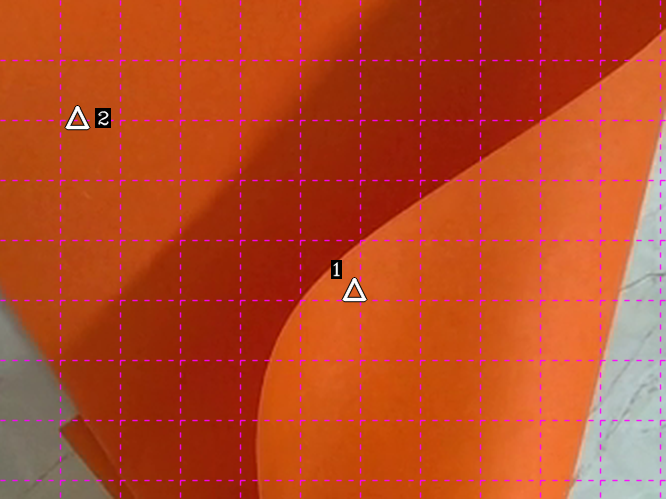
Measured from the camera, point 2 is eight centimetres away.
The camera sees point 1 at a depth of ten centimetres.
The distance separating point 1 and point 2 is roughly four centimetres.
